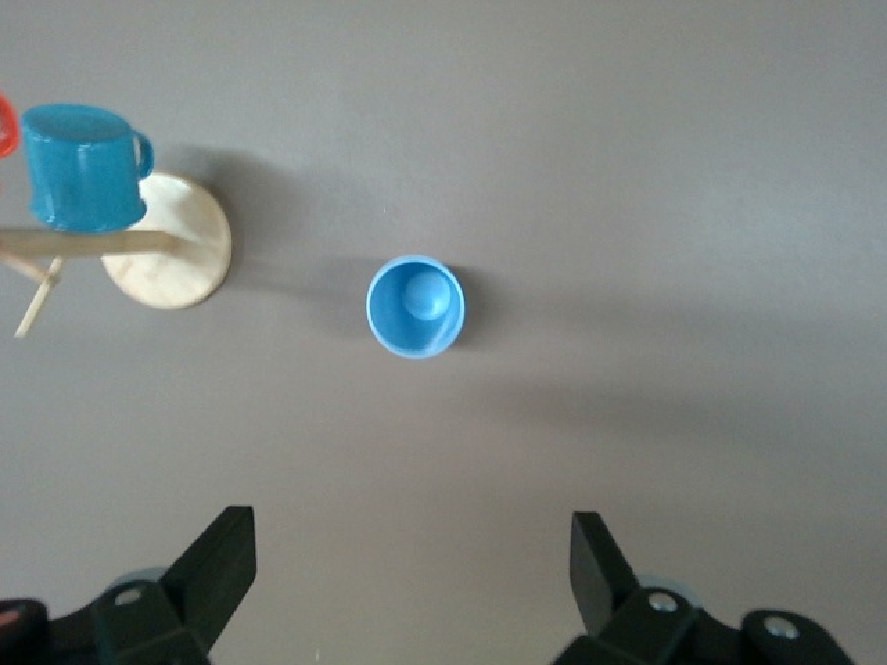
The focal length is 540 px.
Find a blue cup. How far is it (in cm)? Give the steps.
Location: (88, 158)
Opposite edges: (88, 107), (88, 232)
Apparent size = 232 - 107 = 125 px
Physical size ≈ 8.8 cm
Distance = focal length · physical size / apparent size = 540 · 8.8 / 125 = 38.0 cm
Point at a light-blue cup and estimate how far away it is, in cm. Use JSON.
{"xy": [413, 297], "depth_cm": 52.5}
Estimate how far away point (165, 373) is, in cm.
55.5
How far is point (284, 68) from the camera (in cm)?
49.3
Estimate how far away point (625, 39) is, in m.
0.47
